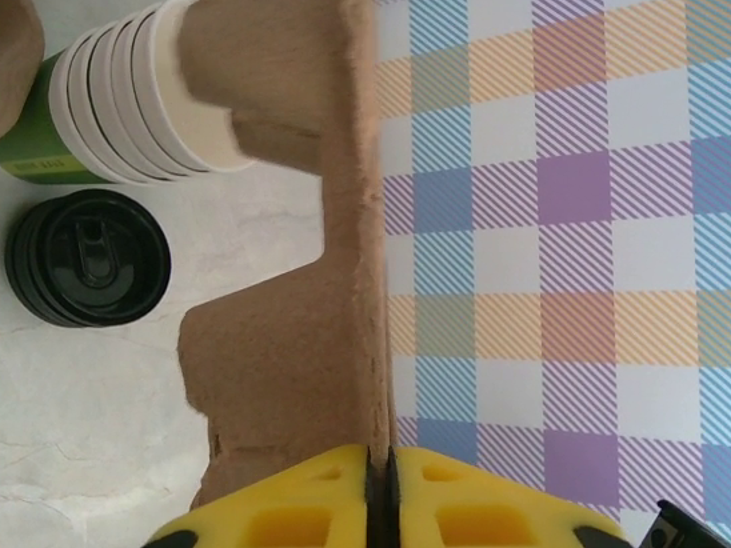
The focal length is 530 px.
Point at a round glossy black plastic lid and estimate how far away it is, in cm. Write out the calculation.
Position in the image: (106, 263)
Opposite edges: (103, 191), (103, 324)
Span in pixels = 324 - 191 = 133 px
Real span ≈ 8.8 cm
Distance = focal length · real span / span in pixels = 530 · 8.8 / 133 = 35.1 cm
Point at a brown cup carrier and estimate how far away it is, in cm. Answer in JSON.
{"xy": [286, 366], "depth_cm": 11.1}
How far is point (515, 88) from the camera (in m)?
0.704
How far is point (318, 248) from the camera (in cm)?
66.5
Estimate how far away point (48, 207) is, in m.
0.322
